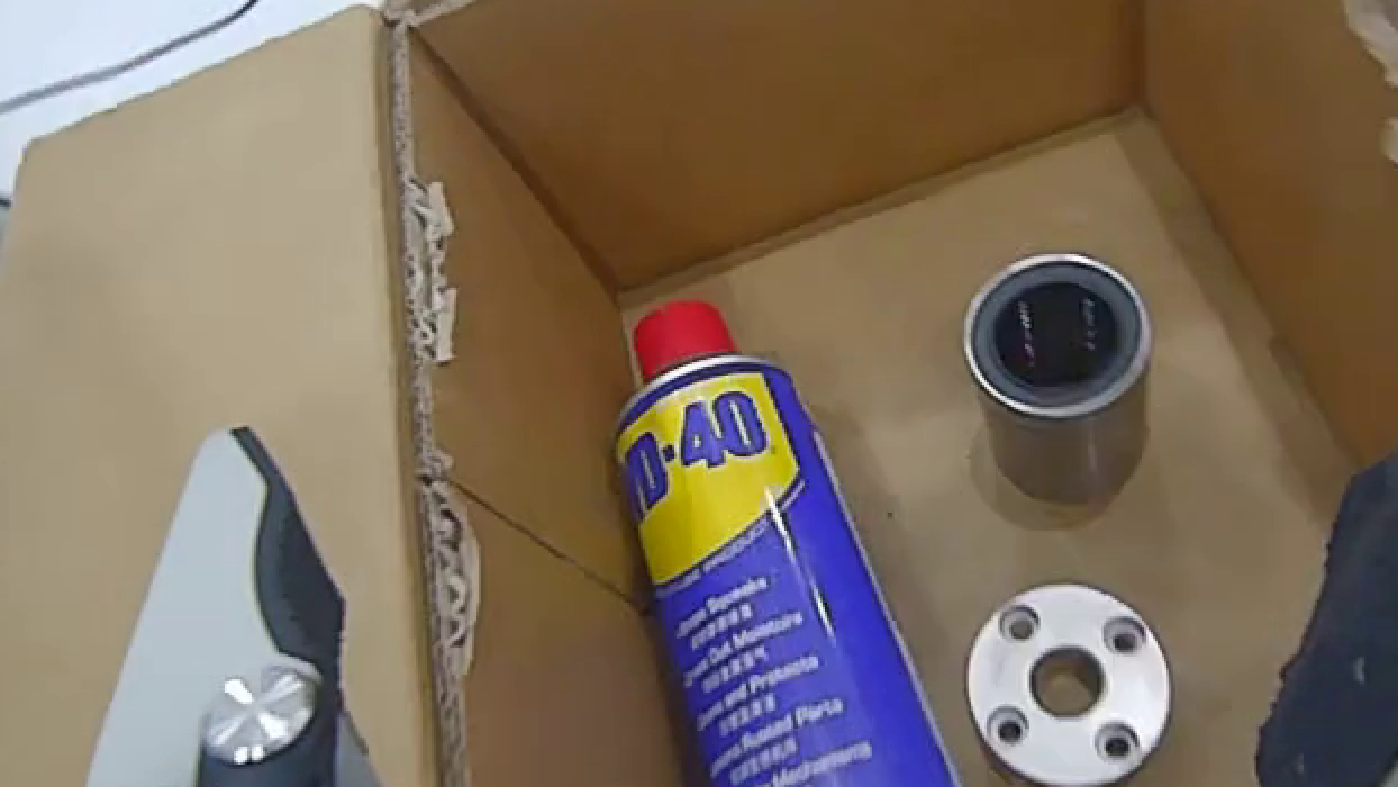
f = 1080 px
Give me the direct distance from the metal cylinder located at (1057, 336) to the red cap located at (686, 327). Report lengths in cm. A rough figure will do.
12 cm
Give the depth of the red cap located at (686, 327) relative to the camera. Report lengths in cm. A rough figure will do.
36 cm
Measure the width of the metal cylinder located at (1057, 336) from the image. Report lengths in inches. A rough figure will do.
2 in
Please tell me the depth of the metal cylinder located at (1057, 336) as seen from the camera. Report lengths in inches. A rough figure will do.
13 in
